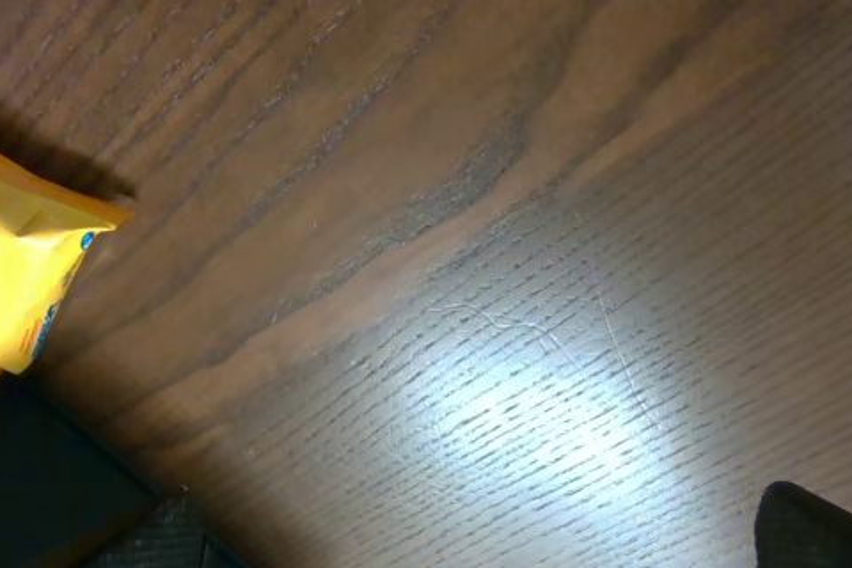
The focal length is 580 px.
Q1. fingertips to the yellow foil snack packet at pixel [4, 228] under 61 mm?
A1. nope

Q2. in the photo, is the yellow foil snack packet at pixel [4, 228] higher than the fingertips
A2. yep

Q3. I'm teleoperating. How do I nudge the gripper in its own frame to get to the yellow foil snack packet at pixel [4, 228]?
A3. left 120 mm / up 31 mm / forward 70 mm

